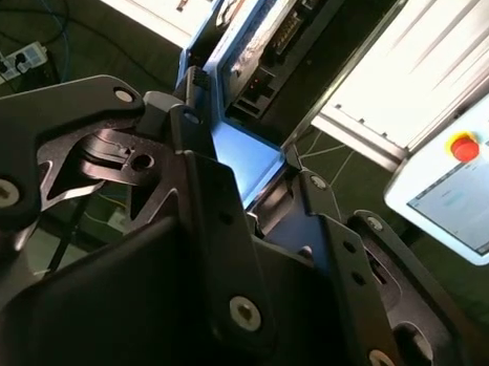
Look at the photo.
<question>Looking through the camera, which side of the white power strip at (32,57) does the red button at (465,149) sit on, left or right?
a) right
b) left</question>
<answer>a) right</answer>
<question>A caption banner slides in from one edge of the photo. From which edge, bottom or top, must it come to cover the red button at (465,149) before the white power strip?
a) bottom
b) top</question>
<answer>a) bottom</answer>
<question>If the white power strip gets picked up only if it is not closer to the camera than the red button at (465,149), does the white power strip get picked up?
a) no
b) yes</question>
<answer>b) yes</answer>
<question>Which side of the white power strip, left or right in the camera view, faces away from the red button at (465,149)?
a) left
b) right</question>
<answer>a) left</answer>
